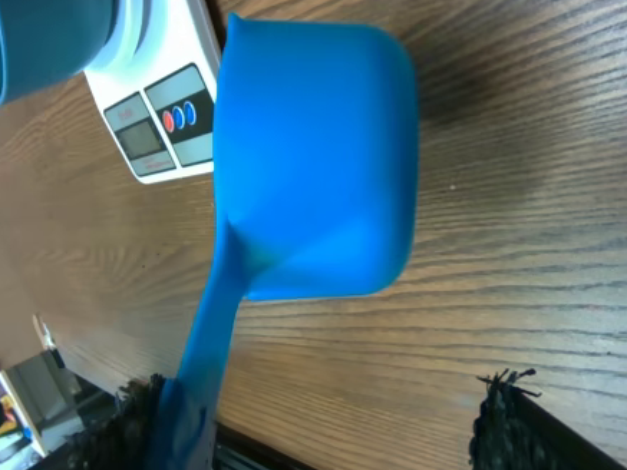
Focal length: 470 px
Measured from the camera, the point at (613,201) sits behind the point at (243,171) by 4.2cm.
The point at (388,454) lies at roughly 31.0cm from the camera.
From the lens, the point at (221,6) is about 26.0cm away.
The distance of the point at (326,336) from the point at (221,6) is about 20.9cm.
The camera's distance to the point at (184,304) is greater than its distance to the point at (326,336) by 13.6cm.
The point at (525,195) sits 18.0cm from the camera.
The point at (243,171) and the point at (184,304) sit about 35.3cm from each other.
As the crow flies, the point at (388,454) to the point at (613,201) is 22.8cm.
